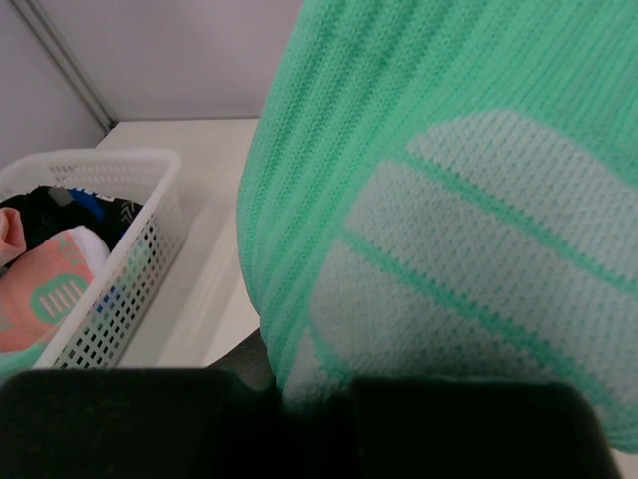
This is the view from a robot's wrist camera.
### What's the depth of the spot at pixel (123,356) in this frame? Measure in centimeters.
The spot at pixel (123,356) has a depth from the camera of 39.4 centimeters.

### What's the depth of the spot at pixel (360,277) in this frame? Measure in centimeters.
The spot at pixel (360,277) has a depth from the camera of 6.1 centimeters.

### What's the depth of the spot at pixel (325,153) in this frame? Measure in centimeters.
The spot at pixel (325,153) has a depth from the camera of 6.6 centimeters.

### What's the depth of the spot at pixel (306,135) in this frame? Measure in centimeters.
The spot at pixel (306,135) has a depth from the camera of 6.6 centimeters.

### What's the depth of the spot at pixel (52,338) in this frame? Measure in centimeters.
The spot at pixel (52,338) has a depth from the camera of 29.5 centimeters.

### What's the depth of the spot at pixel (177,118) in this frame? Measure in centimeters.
The spot at pixel (177,118) has a depth from the camera of 72.6 centimeters.

